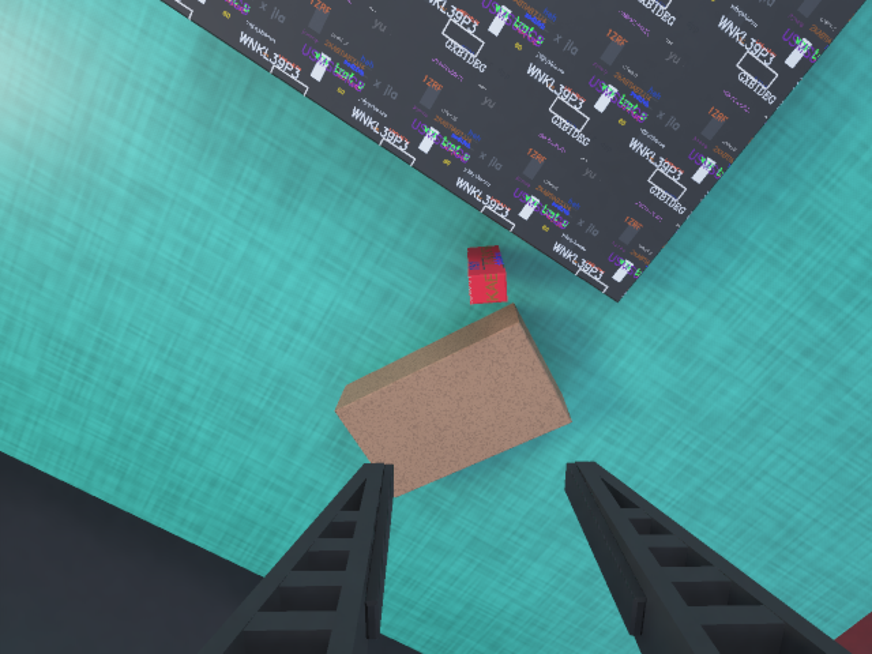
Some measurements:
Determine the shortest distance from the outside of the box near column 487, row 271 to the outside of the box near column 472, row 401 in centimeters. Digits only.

2.1

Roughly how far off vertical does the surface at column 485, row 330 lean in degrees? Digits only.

1

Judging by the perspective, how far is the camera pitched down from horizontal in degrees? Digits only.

68

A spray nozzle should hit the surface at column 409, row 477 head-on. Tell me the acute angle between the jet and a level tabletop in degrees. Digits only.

90

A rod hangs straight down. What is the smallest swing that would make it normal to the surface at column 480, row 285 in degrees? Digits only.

0

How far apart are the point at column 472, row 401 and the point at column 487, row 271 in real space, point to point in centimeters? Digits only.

8.3

